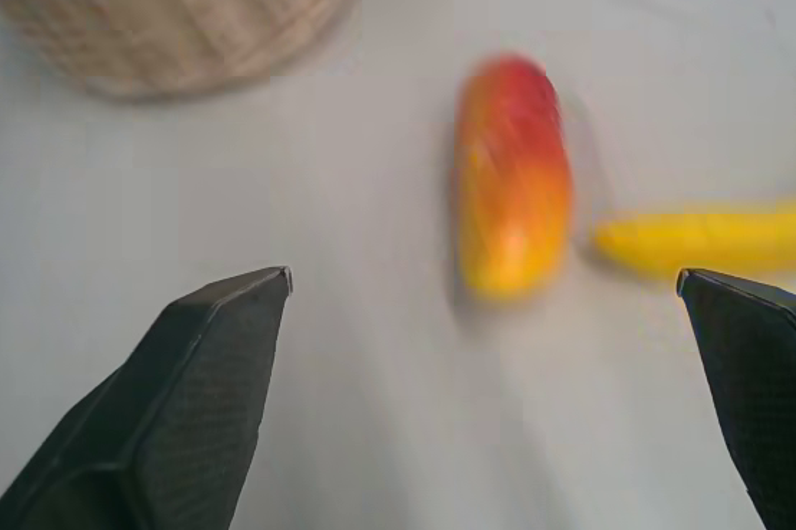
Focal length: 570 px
teleop here, will the mango fit between the pads at 2.6 cm open?

Nope.

